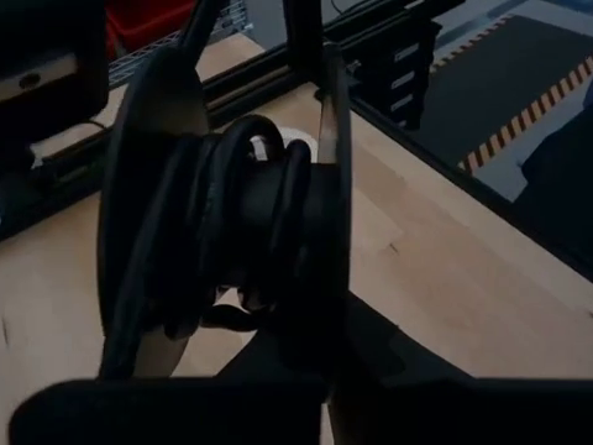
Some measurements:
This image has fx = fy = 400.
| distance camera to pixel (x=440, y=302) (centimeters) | 31.5 |
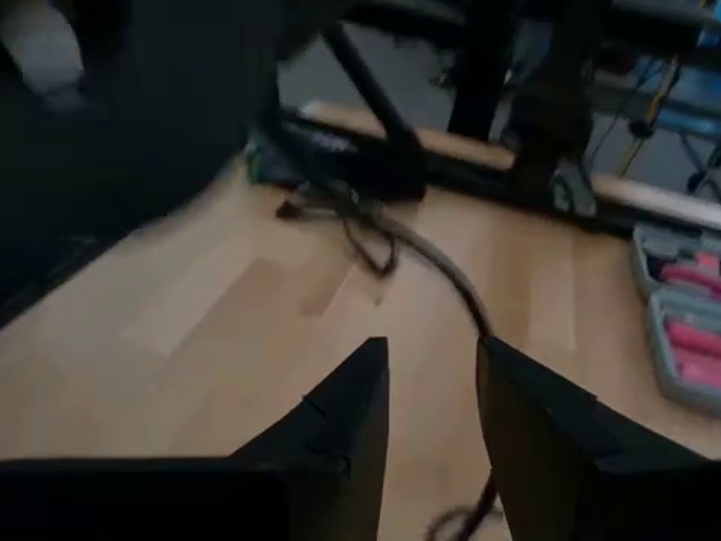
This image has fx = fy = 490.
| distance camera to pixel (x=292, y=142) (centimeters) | 57.5 |
